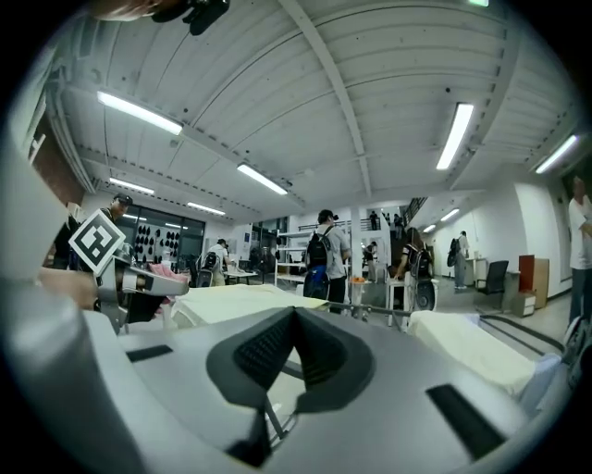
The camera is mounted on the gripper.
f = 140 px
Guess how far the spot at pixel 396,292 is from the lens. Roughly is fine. 2.4 m
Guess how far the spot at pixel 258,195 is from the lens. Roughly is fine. 3.8 m
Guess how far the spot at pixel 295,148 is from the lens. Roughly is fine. 2.1 m
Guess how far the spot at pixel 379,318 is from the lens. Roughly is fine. 2.3 m
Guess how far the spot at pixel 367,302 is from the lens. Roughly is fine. 3.1 m
